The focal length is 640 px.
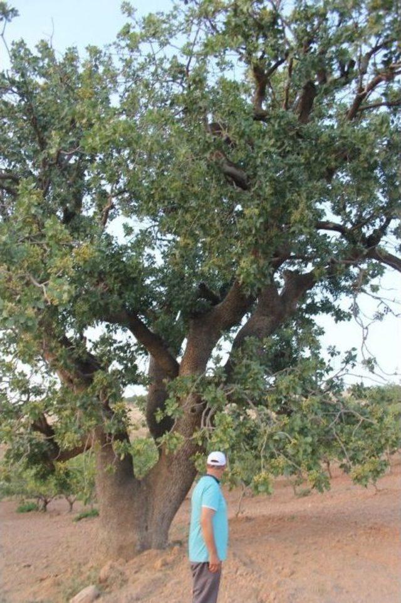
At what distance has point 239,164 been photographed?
26.0 feet

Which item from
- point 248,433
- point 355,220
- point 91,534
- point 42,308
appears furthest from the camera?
point 91,534

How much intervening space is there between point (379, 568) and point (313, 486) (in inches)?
59.6

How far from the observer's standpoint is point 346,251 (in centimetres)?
835

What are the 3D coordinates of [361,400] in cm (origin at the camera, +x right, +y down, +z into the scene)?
(213, 131, 847)

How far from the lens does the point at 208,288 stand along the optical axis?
932cm

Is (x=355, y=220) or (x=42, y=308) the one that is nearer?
(x=42, y=308)

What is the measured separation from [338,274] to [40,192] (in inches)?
153

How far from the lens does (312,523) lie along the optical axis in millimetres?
9969

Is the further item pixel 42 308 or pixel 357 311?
pixel 357 311

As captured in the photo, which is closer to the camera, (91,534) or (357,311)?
(357,311)

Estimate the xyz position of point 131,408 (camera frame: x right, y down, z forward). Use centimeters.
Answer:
(-88, 137, 819)

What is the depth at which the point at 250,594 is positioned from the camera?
265 inches

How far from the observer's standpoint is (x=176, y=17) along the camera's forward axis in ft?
26.8

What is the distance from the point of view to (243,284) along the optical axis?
8.21 m

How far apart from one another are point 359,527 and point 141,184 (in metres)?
5.94

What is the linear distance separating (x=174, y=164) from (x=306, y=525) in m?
5.87

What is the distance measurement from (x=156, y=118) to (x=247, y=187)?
1448mm

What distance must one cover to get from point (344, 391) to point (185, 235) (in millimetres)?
2925

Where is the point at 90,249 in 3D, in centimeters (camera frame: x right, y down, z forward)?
(-117, -55, 677)

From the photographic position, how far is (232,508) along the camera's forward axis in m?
15.6

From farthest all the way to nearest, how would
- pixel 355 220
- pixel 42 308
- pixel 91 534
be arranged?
pixel 91 534 → pixel 355 220 → pixel 42 308

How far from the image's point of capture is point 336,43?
25.5ft
